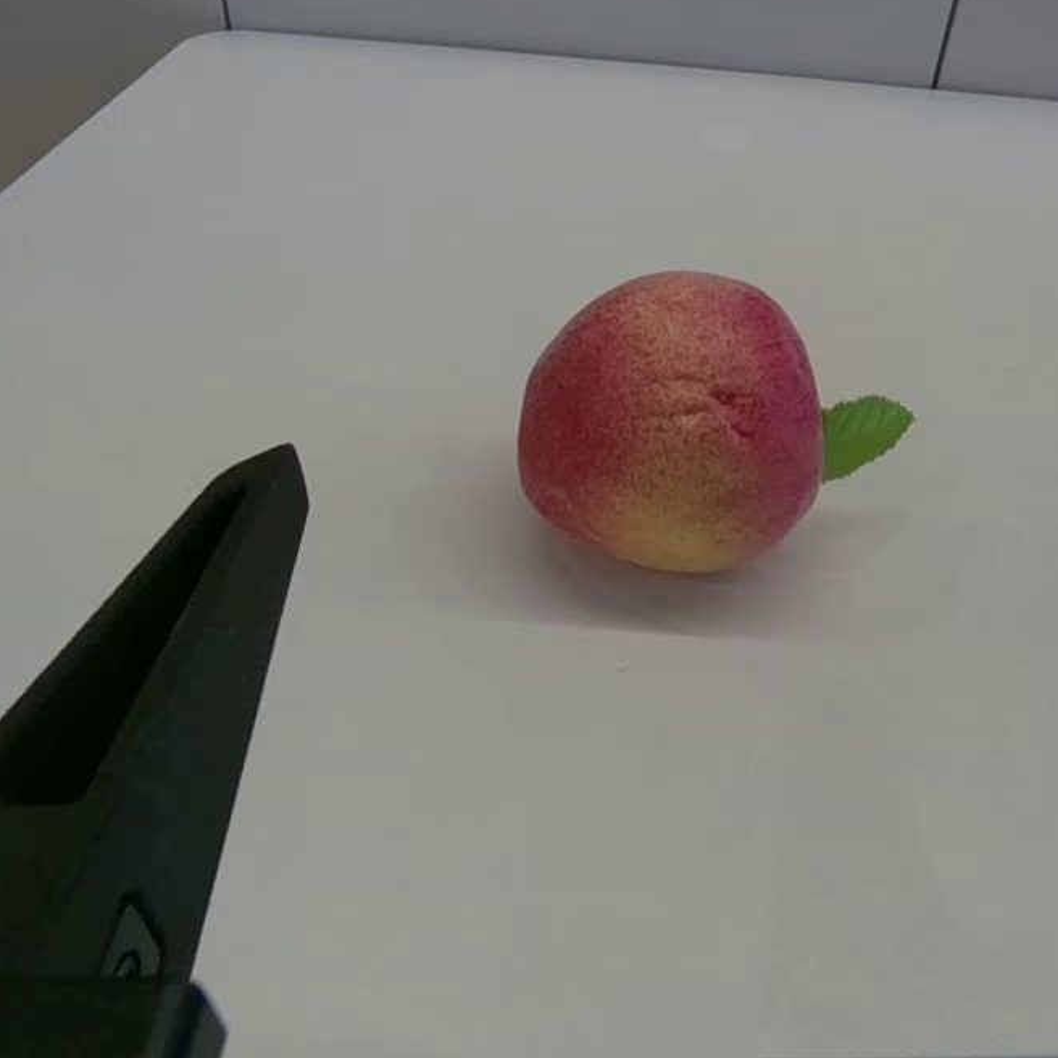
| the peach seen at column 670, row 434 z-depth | 23.5 centimetres |
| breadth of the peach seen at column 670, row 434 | 7.3 centimetres |
